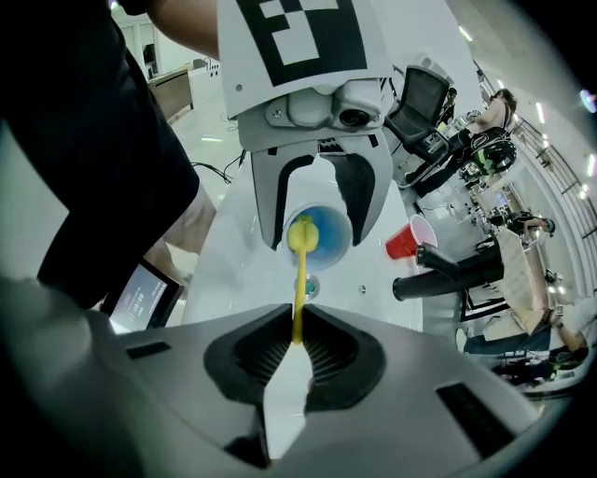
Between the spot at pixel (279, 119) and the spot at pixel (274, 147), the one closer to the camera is the spot at pixel (279, 119).
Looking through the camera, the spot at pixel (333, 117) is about 3 in away.
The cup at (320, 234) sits 7 in from the camera.
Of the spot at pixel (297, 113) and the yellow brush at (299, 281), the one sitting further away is the yellow brush at (299, 281).
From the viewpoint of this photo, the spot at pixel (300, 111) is 3 in away.
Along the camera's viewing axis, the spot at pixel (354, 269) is 9 in out.
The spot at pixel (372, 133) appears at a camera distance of 3 in.
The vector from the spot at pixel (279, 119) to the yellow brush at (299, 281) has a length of 5 in.
